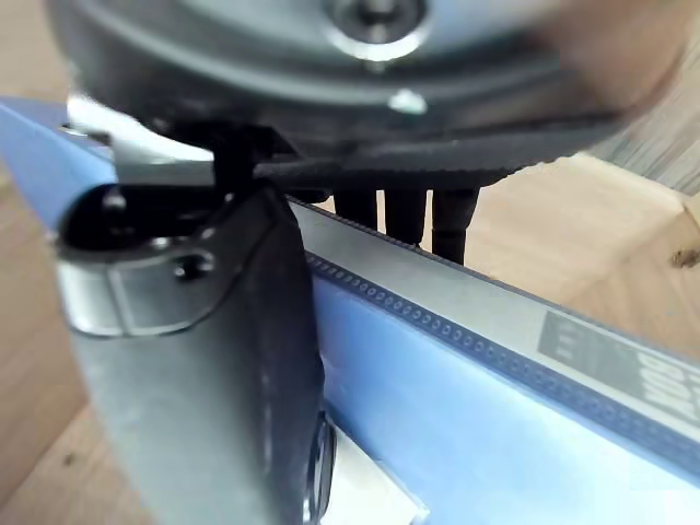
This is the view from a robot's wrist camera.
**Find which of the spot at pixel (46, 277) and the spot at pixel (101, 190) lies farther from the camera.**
My answer is the spot at pixel (46, 277).

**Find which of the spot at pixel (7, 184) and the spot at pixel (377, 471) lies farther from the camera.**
My answer is the spot at pixel (7, 184).

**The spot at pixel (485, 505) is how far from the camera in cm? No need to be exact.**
Approximately 7 cm.

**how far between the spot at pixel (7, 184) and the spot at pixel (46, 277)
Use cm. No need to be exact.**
About 10 cm apart.

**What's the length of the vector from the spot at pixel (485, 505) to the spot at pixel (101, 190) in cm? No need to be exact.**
Straight line: 9 cm.

